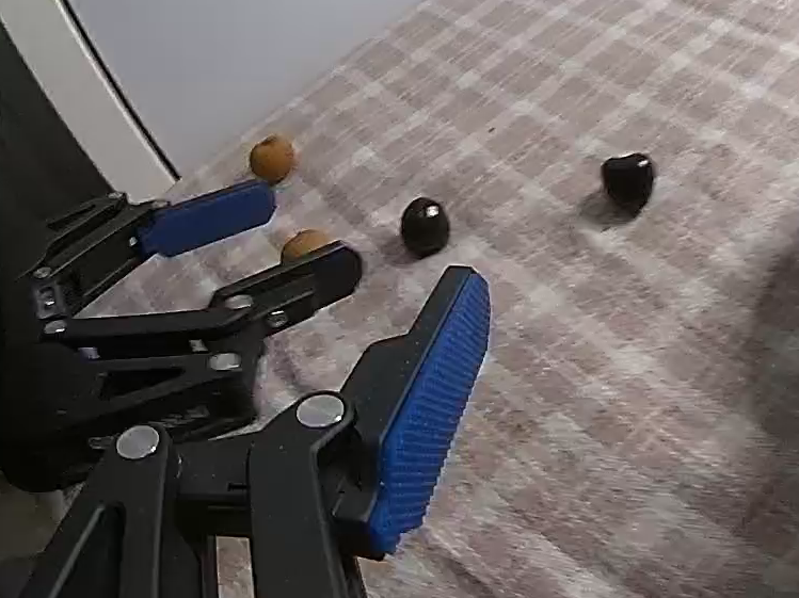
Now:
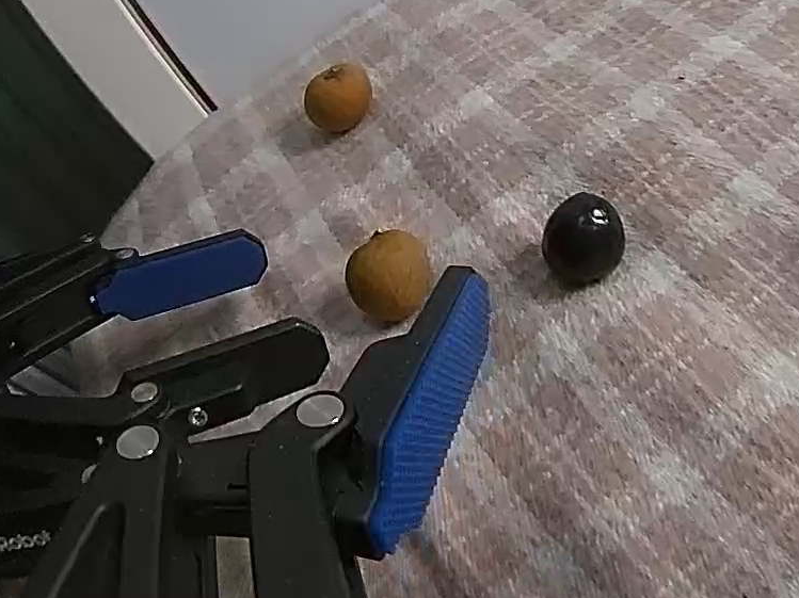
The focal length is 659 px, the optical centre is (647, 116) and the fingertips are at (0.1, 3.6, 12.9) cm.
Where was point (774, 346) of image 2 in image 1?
[542, 281]
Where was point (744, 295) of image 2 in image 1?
[524, 254]
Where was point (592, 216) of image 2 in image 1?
[428, 210]
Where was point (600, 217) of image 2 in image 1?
[433, 210]
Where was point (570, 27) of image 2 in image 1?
[424, 104]
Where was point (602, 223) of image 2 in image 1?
[434, 213]
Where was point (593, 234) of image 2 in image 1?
[428, 220]
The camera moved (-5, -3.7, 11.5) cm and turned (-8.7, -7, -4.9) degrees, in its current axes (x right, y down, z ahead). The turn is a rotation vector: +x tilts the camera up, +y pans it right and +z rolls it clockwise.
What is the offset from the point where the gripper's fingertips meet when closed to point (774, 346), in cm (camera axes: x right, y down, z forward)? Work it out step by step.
Same point in image 1: (542, 281)
Lens distortion: small
Corrected for the turn = (542, 281) rotated by (8.7, 7, 4.9) degrees = (616, 171)
Disparity in y = 171 − 346 = -175 px
Pixels from centre = 171 − 116 = 55 px
Depth = (focal length × move down − pixels from centre × move ahead) / disparity = (659 × (-3.7) − 55 × 11.5) / (-175) = (-2438.3 − 632.5) / (-175) = -3070.8 / (-175) = 17.5 cm
Right of the camera ≈ 3.6 cm
Down from the camera ≈ 6.5 cm
From the fingertips = (right, down, depth) − fingertips = (3.6, 6.5, 17.5) − (0.1, 3.6, 12.9) = (3.5, 2.9, 4.6) cm
Would closing now pinch that exact spot? no
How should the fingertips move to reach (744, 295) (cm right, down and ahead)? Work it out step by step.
Same point in image 1: (524, 254)
Lens distortion: small
Corrected for the turn = (524, 254) rotated by (8.7, 7, 4.9) degrees = (601, 143)
Disparity in y = 143 − 295 = -152 px
Pixels from centre = 143 − 116 = 27 px
Depth = (focal length × move down − pixels from centre × move ahead) / disparity = (659 × (-3.7) − 27 × 11.5) / (-152) = (-2438.3 − 310.5) / (-152) = -2748.8 / (-152) = 18.1 cm
Right of the camera ≈ 2.7 cm
Down from the camera ≈ 5.1 cm
From the fingertips = (right, down, depth) − fingertips = (2.7, 5.1, 18.1) − (0.1, 3.6, 12.9) = (2.6, 1.5, 5.2) cm
Would closing now pinch that exact spot? no
